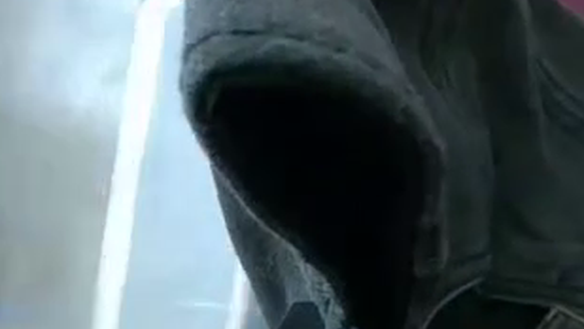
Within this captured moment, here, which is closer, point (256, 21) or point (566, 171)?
point (256, 21)

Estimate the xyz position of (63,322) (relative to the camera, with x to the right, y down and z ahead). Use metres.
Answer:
(-0.747, 0.518, 1.988)

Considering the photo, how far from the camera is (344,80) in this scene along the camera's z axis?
9.1cm

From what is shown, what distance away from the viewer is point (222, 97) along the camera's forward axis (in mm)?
95

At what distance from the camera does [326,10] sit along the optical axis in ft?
0.327

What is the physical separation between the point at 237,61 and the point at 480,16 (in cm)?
11.0

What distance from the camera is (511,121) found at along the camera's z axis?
0.572 ft

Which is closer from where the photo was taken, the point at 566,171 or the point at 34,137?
the point at 566,171

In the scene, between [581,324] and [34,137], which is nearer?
[581,324]

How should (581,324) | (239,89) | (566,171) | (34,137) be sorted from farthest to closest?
(34,137) > (566,171) > (581,324) > (239,89)

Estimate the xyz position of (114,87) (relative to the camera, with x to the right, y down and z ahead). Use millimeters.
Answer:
(-548, -231, 1967)

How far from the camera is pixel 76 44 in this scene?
212.0cm

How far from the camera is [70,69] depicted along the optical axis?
212.1 cm

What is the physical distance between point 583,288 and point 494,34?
7.7 cm

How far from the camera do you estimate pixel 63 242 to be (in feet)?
6.706

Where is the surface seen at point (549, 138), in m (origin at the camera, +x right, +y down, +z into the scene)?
(0.074, -0.007, 0.174)

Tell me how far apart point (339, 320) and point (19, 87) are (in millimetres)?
2444

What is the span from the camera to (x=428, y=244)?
0.096 metres

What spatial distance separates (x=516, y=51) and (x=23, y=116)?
2.332m

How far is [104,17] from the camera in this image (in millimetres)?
2039

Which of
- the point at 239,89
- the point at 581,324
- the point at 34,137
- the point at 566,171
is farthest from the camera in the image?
the point at 34,137

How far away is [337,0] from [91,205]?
1986 millimetres

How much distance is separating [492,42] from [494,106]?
0.019 m
